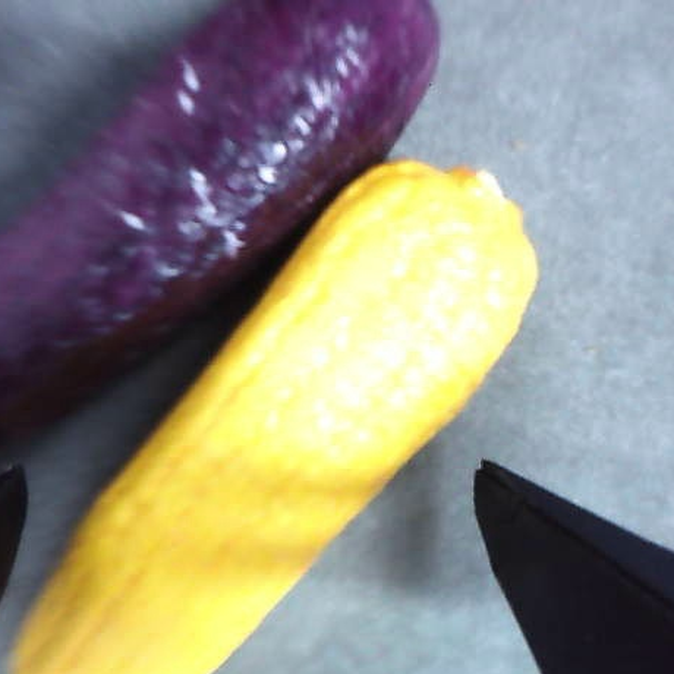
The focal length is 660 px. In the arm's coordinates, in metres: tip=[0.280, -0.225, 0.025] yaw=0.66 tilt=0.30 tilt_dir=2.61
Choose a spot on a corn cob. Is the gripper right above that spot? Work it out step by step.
Corn cob: at (301, 456)
Spot straight below the gripper: (252, 487)
Gap right in the image: about 0.011 m
Gap up in the image: about 0.012 m
Image right, in the arm's axes = (cos(yaw), sin(yaw)) = (cos(0.66), sin(0.66)) = (0.790, 0.613)
Image up, in the arm's axes = (-sin(yaw), cos(yaw)) = (-0.613, 0.790)
Move = gap right * image right + gap up * image up = 0.011 * (0.790, 0.613) + 0.012 * (-0.613, 0.790) = (0.001, 0.016) m
Target = tip + move = (0.280, -0.225) + (0.001, 0.016) = (0.281, -0.209) m
Distance to move = sqrt(0.001^2 + 0.016^2) = 0.016 m
Lined up (within 0.02 m)? 0.016 < 0.02, so yes
